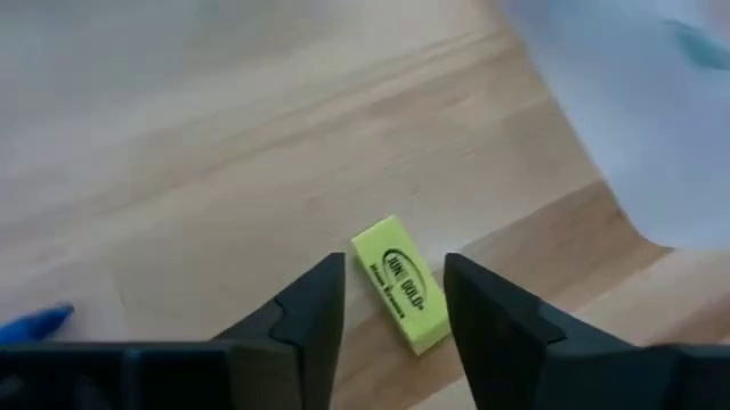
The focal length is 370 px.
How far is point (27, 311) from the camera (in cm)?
12.1
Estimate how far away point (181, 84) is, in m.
0.144
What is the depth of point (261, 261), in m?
0.137
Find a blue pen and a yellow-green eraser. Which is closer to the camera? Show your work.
Blue pen: at (29, 329), depth: about 11.6 cm
Yellow-green eraser: at (396, 268), depth: about 14.0 cm
Comparison: 11.6 < 14.0
Answer: blue pen
